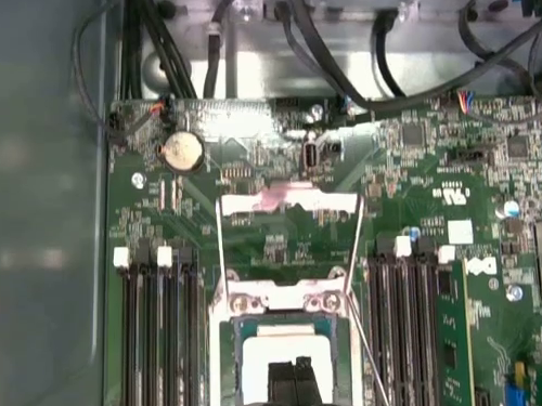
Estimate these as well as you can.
how far point column 192, row 270 from point column 314, row 99
(in millimetres) No need to be exact.
112
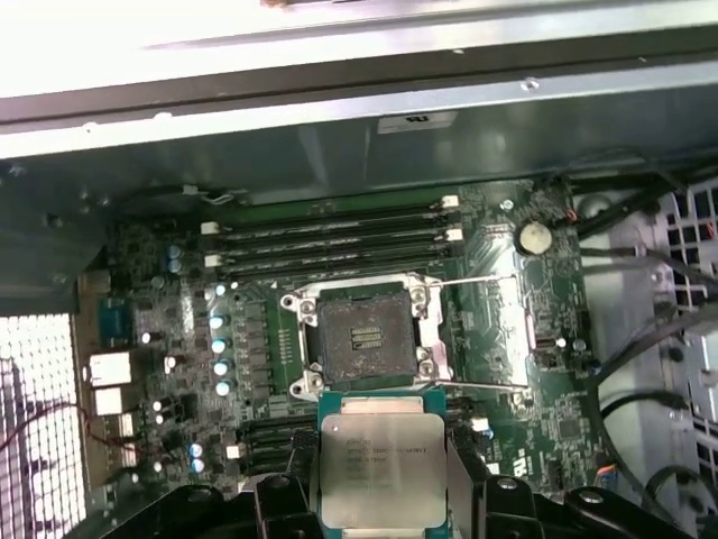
how far point column 488, row 244 from point column 221, row 241
(in millimetres) No need to be exact.
168
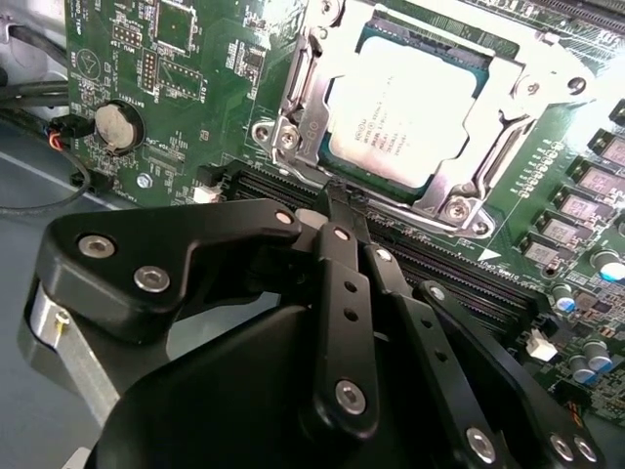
how far point column 46, row 421 from point column 133, row 189
(in millimetres) No need to be exact.
114
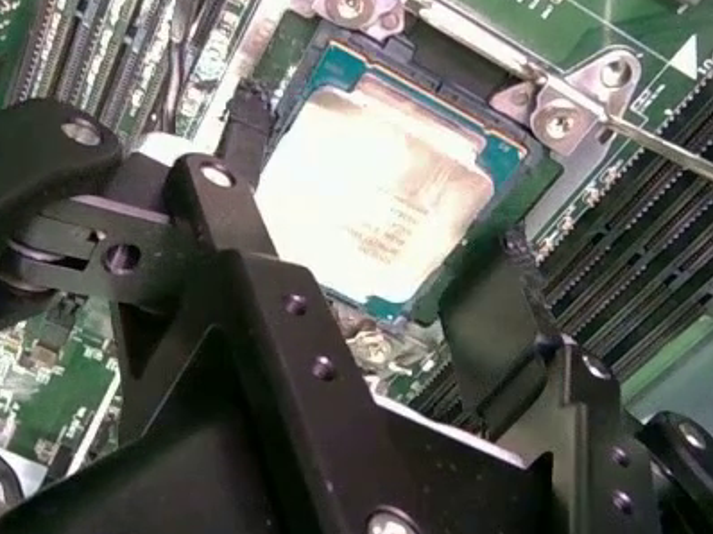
how far point column 608, row 203 from point column 527, row 386
(in millimetres) No need to be exact.
54
